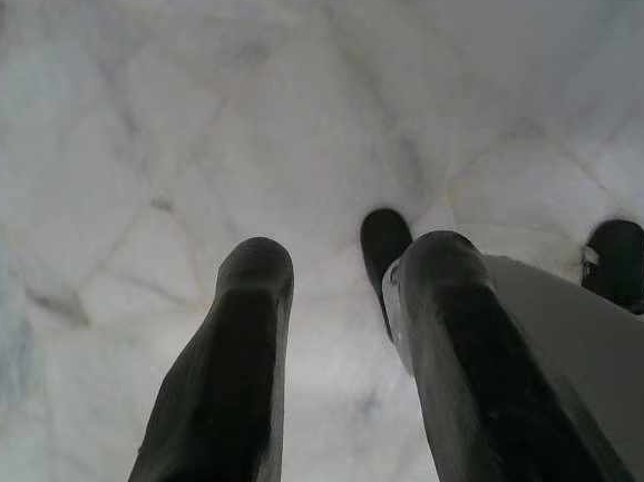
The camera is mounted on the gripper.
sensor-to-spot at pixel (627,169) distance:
0.555 meters.
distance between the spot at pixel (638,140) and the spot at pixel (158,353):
0.700 meters.
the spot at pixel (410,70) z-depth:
0.568 meters.
